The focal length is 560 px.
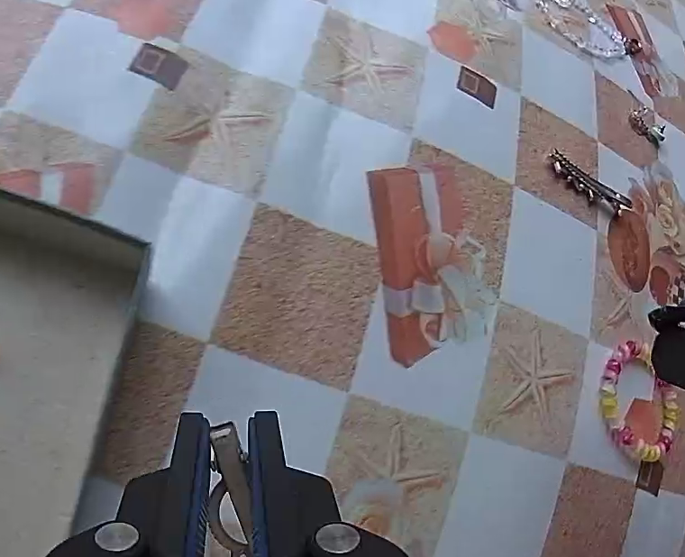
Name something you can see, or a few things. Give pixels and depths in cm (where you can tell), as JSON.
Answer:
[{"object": "white tray", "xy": [81, 374], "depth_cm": 19.4}, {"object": "silver hair clip", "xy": [232, 487]}]

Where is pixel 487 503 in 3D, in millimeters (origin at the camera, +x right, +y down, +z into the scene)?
(72, 104, 243)

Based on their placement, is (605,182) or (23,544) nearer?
(23,544)

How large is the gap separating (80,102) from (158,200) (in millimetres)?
61

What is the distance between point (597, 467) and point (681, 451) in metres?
0.08

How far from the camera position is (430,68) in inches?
11.70

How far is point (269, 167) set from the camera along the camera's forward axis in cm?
24.8

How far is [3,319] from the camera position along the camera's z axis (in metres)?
0.19

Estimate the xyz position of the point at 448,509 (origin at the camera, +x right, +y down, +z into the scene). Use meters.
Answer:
(0.052, 0.103, 0.236)

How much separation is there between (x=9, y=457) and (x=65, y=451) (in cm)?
2.3

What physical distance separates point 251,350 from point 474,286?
114 mm

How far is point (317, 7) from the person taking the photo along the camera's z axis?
0.934 feet

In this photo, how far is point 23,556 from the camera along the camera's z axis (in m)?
0.17

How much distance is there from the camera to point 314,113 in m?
0.26

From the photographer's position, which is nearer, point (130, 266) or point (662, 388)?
point (130, 266)

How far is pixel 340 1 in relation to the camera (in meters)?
0.29

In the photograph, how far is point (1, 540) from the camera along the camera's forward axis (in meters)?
0.17

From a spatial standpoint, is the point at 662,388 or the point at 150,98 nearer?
the point at 150,98
